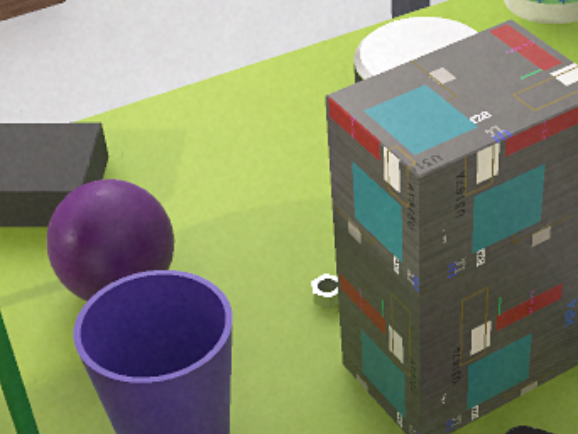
Operator: Guess how far the ball at (107, 235) is from the lens. (in centimetres) Tell me briefly.
Robot: Somewhere near 66.6 cm.
Operator: Please give distance of the ball at (107, 235) from the box at (465, 225). (in centimetres) Tell me briefly.
Robot: Straight line: 20.5 cm.
Operator: Camera-to-box at (465, 225) range, in centimetres? Tell me briefly.
Robot: Somewhere near 54.3 cm.
Operator: Need depth of point (139, 215) from the camera. (in centimetres) Tell me briefly.
Robot: 67.5 cm or so.
Operator: Which sits in front relative to the camera, point (193, 396) or point (330, 220)? Answer in a sentence.
Robot: Pretty sure it's point (193, 396).
Operator: How far is point (468, 431) from where the picture was taken, in centimetres? Tell me briefly.
Robot: 62.5 cm, roughly.
